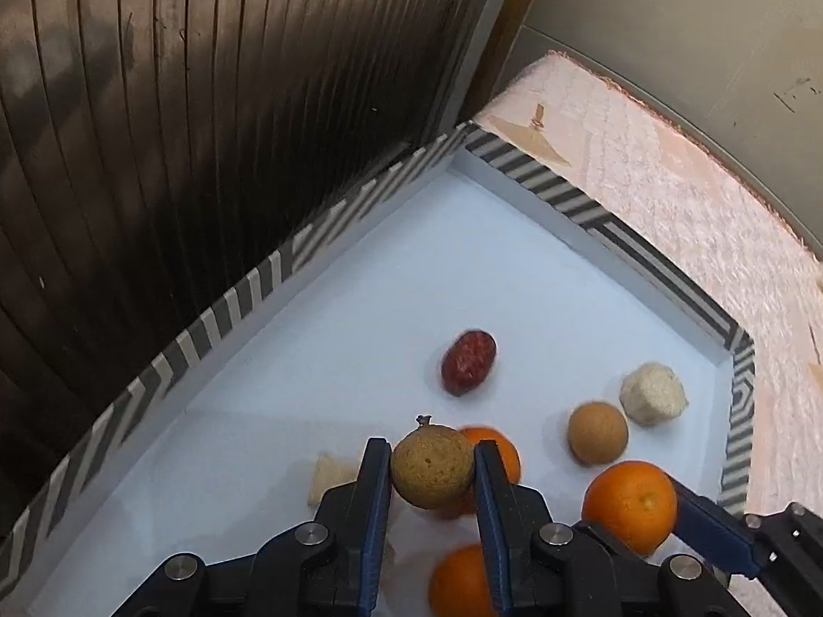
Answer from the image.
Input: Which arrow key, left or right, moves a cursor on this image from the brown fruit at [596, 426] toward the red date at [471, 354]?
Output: left
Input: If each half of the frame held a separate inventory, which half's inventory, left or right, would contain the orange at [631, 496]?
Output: right
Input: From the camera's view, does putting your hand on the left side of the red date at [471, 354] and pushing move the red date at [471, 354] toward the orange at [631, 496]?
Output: yes
